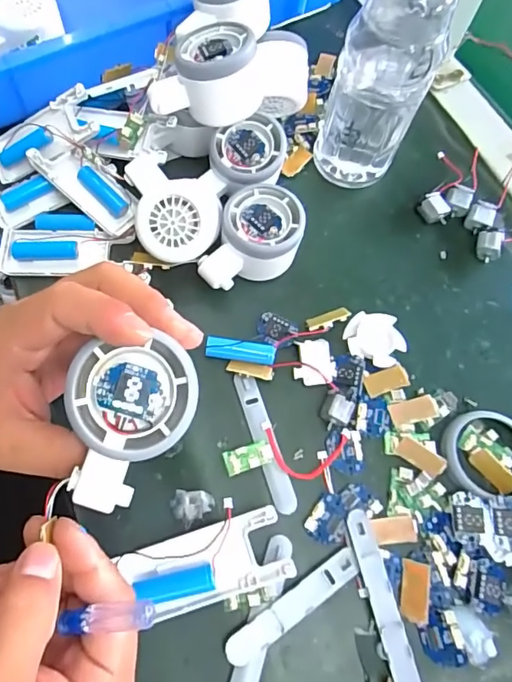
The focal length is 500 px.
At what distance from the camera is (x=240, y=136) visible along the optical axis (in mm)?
372

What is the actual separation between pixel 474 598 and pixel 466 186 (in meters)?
0.292

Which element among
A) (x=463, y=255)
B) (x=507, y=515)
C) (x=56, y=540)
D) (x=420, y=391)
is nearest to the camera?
(x=56, y=540)

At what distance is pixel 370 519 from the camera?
34.7 cm

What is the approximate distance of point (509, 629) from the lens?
34.0cm

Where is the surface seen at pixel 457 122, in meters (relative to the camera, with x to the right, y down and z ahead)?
(0.180, -0.202, 0.462)

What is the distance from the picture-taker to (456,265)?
41.7 cm

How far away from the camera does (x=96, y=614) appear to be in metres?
0.227

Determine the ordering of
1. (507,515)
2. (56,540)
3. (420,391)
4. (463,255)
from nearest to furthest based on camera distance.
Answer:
(56,540) → (507,515) → (420,391) → (463,255)

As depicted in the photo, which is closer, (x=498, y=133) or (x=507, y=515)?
(x=507, y=515)

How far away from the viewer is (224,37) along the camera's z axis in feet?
1.110

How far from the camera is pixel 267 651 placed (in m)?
0.323

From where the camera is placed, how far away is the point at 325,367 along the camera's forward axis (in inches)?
14.65

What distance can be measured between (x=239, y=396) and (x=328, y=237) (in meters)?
0.152

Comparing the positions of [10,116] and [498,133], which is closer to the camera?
[10,116]

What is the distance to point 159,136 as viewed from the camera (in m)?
0.392

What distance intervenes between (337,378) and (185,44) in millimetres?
264

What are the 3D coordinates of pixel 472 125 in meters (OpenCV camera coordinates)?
(0.192, -0.198, 0.459)

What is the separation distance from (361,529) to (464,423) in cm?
10.2

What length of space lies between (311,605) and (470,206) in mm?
314

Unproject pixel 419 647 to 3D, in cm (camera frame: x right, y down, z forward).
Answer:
(9.0, 17.1, 33.0)

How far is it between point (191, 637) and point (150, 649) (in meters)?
0.024

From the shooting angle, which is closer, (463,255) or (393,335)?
(393,335)
